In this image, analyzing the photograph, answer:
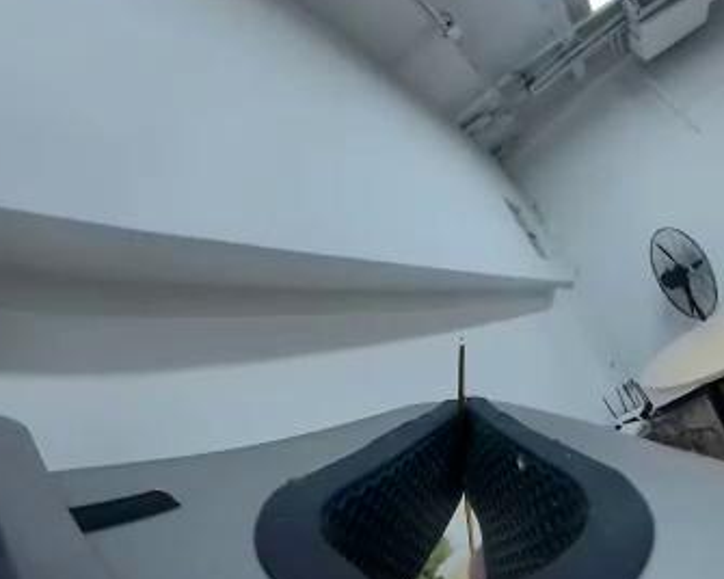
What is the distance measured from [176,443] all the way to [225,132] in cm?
58.7

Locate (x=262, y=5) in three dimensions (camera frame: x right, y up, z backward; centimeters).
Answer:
(-49.8, 115.2, -110.6)

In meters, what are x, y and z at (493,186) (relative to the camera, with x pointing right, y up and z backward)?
(0.999, 0.793, -2.290)

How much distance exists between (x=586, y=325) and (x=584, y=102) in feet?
7.745

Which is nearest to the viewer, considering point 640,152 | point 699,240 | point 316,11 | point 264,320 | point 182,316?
point 182,316

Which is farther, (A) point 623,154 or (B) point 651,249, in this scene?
(A) point 623,154

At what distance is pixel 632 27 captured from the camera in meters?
1.644

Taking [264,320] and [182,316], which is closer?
[182,316]

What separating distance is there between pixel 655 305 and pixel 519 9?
8.973 feet

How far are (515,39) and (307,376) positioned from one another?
2.749m

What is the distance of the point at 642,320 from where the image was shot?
86.02 inches

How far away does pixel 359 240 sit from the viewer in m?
0.795

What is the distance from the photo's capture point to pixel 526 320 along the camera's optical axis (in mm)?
1714

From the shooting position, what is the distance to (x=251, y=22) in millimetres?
975

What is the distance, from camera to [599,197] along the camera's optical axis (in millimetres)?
2469

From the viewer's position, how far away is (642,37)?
1.620m

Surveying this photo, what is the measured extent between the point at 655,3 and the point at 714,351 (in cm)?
284.1

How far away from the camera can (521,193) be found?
3.084 meters

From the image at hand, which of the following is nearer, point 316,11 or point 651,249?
point 316,11

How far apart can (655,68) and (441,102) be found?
2.360 metres

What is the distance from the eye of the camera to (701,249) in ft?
5.800

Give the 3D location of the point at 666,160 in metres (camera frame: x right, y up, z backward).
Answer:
(2.694, 1.120, -1.953)

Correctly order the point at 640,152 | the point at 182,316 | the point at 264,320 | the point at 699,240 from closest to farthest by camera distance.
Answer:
the point at 182,316 < the point at 264,320 < the point at 699,240 < the point at 640,152
